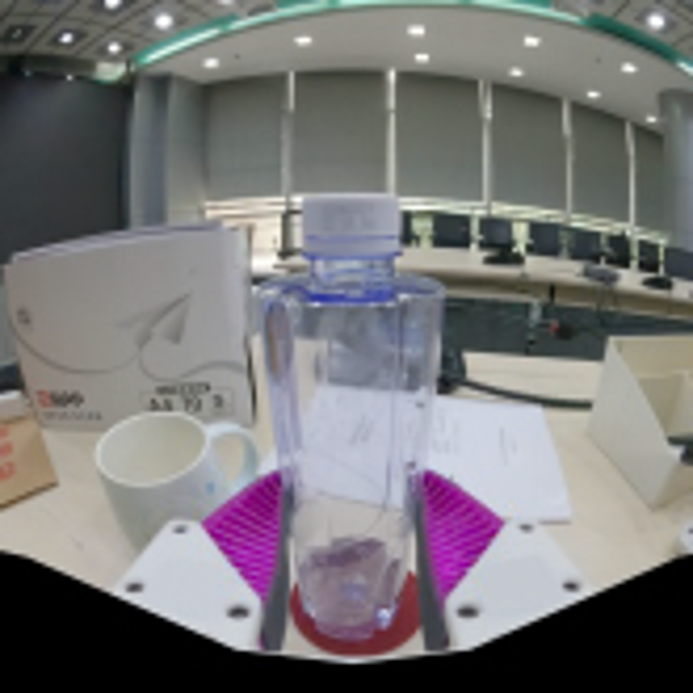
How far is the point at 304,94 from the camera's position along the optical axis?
422.1 cm

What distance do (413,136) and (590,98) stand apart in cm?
286.3

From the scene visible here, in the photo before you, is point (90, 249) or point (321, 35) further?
point (321, 35)

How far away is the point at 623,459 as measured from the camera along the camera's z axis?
287mm

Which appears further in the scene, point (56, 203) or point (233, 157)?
point (233, 157)

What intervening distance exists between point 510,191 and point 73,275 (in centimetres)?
534.6

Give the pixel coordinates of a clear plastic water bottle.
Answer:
(350, 367)

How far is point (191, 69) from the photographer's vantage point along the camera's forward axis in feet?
11.304

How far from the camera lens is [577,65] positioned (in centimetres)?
255.5

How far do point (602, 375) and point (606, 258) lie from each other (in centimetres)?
548.1

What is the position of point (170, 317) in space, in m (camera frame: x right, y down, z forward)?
(-0.177, -0.028, 0.338)

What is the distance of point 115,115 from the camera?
9.756 feet

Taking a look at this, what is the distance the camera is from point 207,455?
20.5cm

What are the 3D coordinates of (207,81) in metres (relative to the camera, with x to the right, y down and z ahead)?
(-2.091, -3.868, 4.059)

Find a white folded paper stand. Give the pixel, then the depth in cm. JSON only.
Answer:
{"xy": [128, 317], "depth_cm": 32.6}

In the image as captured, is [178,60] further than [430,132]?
No

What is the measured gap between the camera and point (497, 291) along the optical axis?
150.6 centimetres

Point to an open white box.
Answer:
[674,409]

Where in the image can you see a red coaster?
(359, 644)

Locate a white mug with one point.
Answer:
(165, 480)

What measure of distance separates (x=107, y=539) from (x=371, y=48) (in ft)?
15.744

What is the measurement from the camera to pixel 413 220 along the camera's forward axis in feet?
15.149

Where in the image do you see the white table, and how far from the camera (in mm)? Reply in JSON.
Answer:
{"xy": [602, 531], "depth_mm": 226}
